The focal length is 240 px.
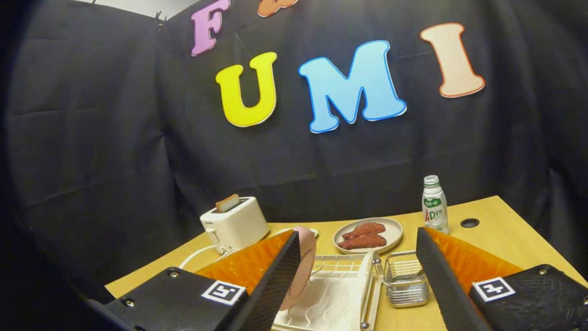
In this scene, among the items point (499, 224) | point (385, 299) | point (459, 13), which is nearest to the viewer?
point (385, 299)

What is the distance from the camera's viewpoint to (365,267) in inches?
16.38

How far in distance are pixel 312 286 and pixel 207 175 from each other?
80.6 cm

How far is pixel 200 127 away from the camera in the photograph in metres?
1.084

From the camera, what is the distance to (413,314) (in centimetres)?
29.7

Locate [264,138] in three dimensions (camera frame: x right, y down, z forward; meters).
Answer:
(-0.119, -0.118, 0.963)

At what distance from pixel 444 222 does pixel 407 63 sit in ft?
1.980

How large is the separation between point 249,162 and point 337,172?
0.373 meters

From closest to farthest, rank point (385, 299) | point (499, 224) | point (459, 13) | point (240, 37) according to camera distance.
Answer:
point (385, 299) → point (499, 224) → point (459, 13) → point (240, 37)

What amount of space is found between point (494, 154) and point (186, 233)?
4.882 ft

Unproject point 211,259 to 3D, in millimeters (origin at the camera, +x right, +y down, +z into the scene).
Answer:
(-297, 361, 725)

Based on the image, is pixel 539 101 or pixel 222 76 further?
pixel 222 76

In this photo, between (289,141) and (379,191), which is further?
(289,141)

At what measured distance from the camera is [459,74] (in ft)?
1.997

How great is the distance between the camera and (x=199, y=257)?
0.748 m

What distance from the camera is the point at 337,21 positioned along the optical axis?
0.762m

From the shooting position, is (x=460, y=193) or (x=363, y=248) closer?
(x=363, y=248)

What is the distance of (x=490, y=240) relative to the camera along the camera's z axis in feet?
1.308

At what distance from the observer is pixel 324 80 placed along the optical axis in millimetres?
823

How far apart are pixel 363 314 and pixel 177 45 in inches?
60.54

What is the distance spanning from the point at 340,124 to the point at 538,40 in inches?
32.65

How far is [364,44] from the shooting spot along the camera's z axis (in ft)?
2.413

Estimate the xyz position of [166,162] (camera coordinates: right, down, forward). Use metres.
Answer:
(-0.704, 0.006, 1.184)
